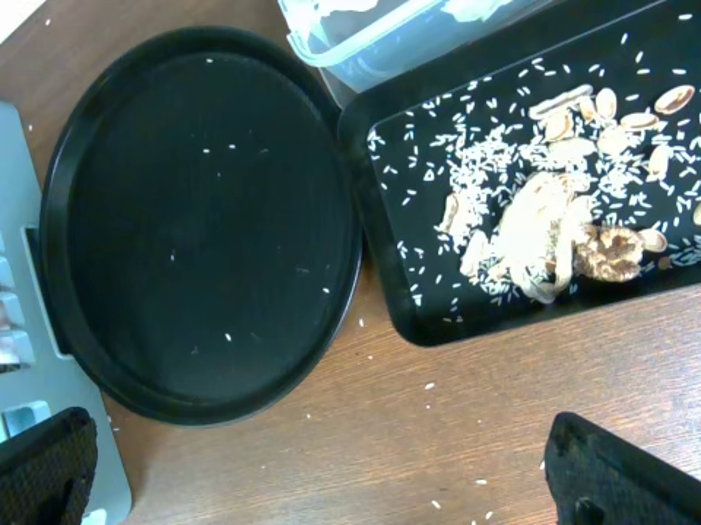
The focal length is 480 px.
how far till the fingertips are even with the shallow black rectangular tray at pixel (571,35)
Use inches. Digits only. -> 11.2
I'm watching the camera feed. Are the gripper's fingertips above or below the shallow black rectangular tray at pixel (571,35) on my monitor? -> Below
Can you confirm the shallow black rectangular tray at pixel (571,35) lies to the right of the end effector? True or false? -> True
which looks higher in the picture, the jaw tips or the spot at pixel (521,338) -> The spot at pixel (521,338)
